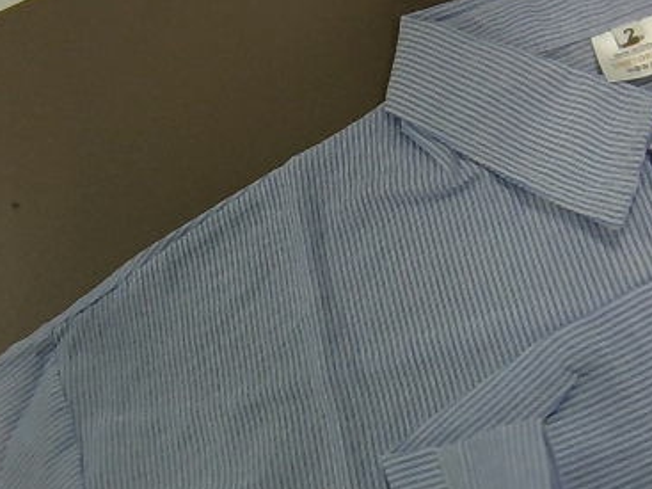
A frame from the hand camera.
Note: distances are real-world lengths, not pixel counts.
* **the spot at (x=178, y=205) distance from the spot at (x=299, y=155):** 6.1 centimeters
* **the spot at (x=217, y=40) camera depth:** 39.3 centimeters
* **3D distance between the spot at (x=217, y=40) and the spot at (x=93, y=361):** 15.9 centimeters
